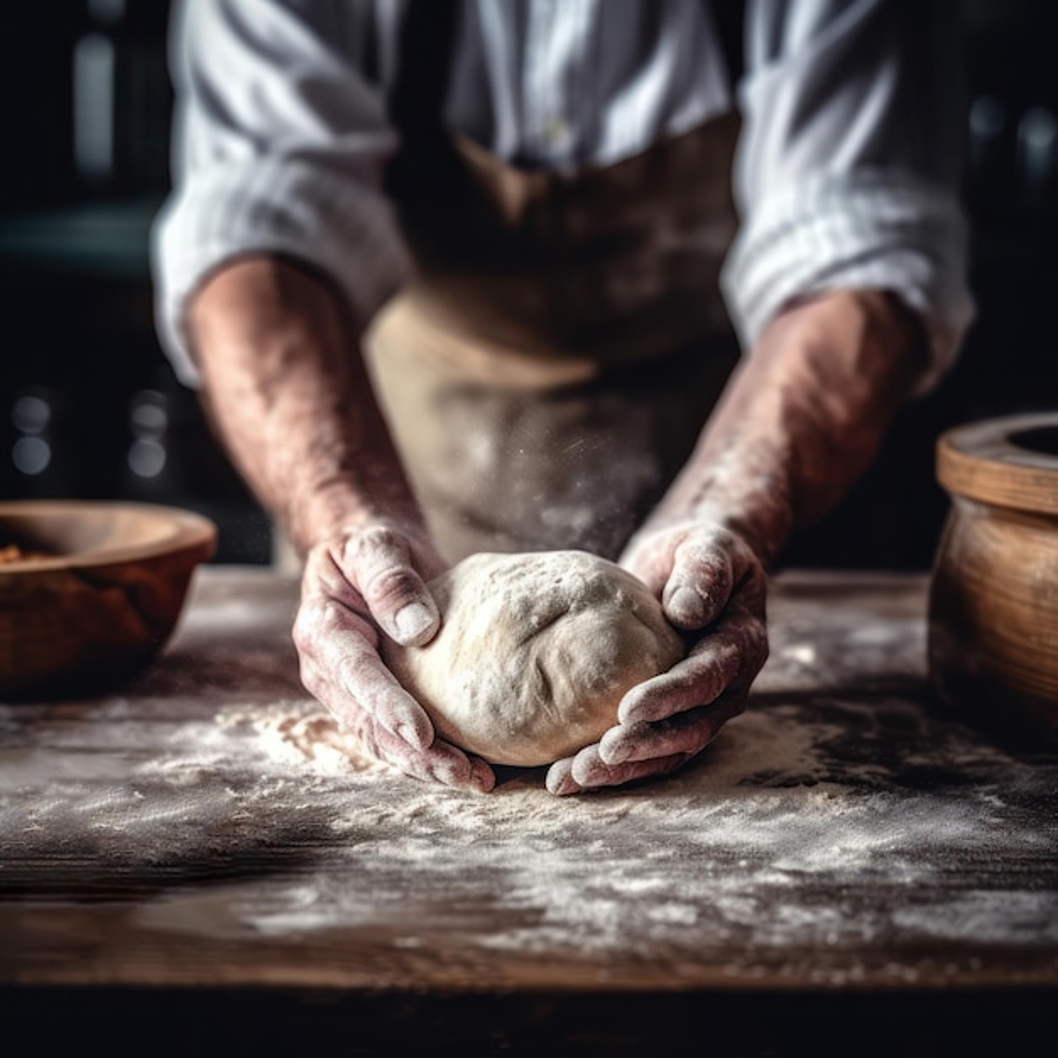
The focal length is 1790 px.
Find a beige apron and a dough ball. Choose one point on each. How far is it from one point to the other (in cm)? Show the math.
Beige apron: pixel (556, 340), depth ≈ 136.7 cm
Dough ball: pixel (534, 653), depth ≈ 86.9 cm
Difference across the image ≈ 20.5 cm
Depth difference = 136.7 − 86.9 = 49.8 cm
Total distance = √(difference across the image² + depth difference²) = √(20.5² + 49.8²) = 53.9 cm
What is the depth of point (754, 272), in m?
1.19
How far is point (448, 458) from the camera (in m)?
1.44
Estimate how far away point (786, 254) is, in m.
1.17
